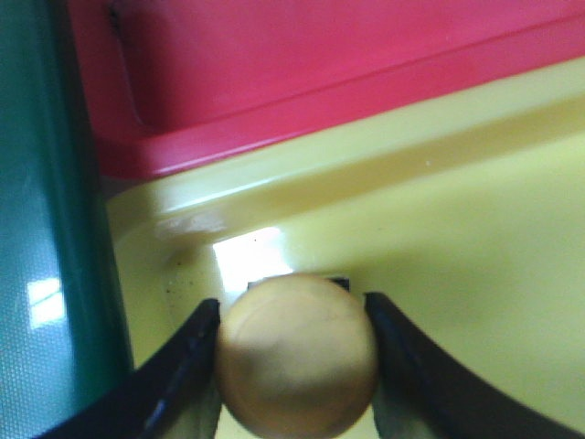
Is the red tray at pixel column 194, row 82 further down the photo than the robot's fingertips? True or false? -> false
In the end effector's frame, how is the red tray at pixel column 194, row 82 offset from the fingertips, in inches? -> 1.8 inches left; 2.1 inches up; 4.0 inches forward
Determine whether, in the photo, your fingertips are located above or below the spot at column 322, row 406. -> above
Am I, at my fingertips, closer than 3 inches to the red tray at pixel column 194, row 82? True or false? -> false
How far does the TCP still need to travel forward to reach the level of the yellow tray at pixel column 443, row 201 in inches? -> around 2.8 inches
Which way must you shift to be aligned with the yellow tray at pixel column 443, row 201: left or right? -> right
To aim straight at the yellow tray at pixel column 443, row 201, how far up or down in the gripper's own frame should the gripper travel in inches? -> 0.4 inches up
